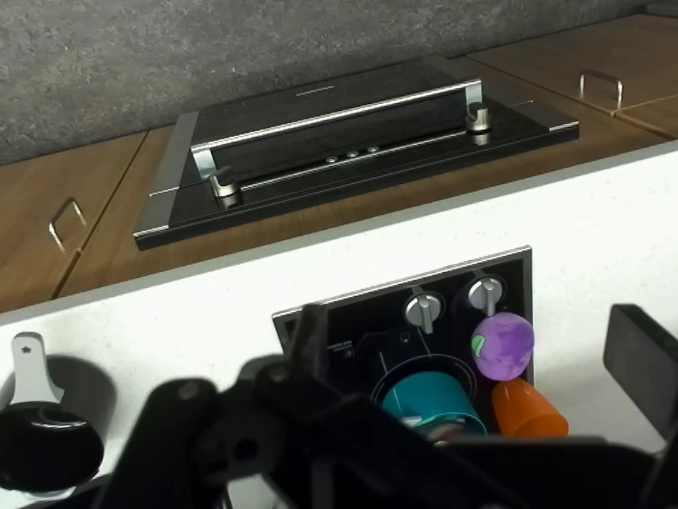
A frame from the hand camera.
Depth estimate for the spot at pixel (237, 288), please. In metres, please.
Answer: About 0.551 metres.
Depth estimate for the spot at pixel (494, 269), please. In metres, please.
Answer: About 0.570 metres.
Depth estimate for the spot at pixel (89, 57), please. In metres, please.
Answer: About 1.221 metres.
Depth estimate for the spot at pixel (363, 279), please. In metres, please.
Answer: About 0.560 metres.
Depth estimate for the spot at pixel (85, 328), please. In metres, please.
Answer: About 0.544 metres.
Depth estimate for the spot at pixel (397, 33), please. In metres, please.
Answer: About 1.233 metres.
